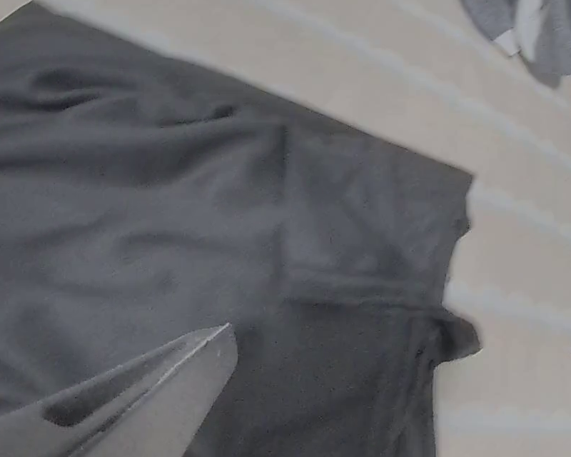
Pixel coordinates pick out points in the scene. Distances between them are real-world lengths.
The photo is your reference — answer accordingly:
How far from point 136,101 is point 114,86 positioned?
16 millimetres

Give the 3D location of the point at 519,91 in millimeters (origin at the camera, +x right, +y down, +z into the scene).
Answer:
(213, -123, 279)

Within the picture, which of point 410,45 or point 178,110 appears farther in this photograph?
point 410,45

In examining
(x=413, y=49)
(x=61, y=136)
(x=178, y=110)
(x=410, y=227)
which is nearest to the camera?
(x=61, y=136)

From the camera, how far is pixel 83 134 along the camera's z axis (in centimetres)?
14.9

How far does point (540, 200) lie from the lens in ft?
0.81

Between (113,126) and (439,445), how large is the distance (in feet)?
0.74

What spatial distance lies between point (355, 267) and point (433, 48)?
20.1cm

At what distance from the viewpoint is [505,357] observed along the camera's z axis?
8.10 inches

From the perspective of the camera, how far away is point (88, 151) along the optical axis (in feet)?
0.51

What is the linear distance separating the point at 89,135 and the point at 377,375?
0.17 metres

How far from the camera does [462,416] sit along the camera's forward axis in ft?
0.62

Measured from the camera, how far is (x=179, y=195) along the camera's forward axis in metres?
0.17

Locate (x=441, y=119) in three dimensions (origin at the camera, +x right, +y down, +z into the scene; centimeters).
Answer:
(11.1, -7.8, 24.3)

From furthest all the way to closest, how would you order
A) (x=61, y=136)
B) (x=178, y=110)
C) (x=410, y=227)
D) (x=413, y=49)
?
(x=413, y=49)
(x=410, y=227)
(x=178, y=110)
(x=61, y=136)

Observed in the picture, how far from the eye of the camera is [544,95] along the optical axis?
0.29 m

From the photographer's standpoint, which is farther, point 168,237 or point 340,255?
point 340,255

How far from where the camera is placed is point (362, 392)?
0.17 metres

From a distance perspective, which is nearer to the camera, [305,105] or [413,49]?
[305,105]

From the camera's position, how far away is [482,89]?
26.4 cm

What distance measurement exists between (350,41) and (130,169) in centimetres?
17.3

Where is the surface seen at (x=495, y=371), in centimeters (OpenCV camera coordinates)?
(12.3, 9.5, 20.2)

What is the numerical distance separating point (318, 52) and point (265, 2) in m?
0.05
